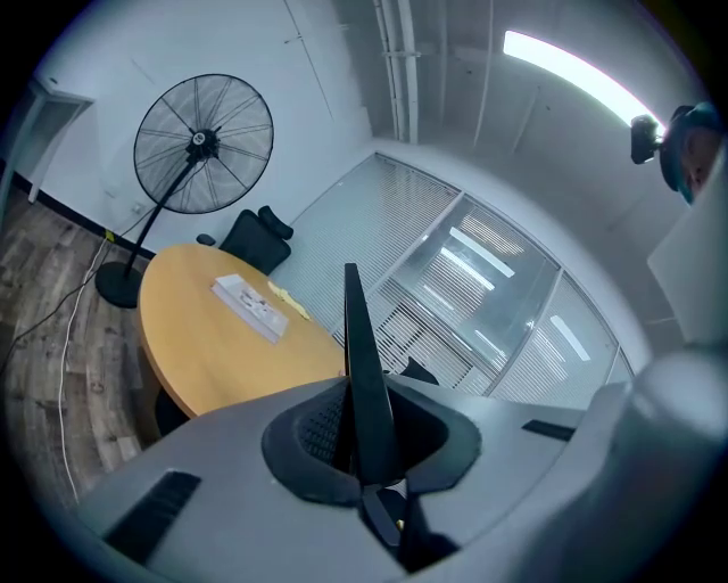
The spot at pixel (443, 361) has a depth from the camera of 1031 millimetres.
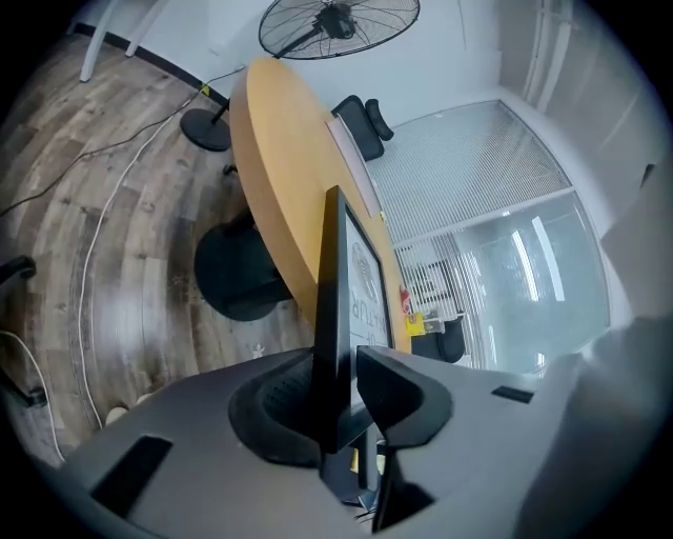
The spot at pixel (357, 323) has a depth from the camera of 115 millimetres.
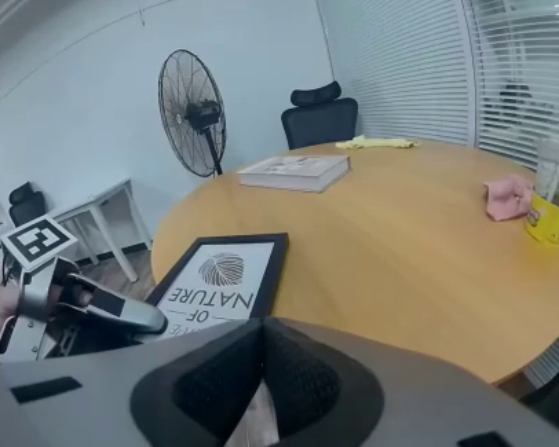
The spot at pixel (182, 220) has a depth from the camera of 447 millimetres.
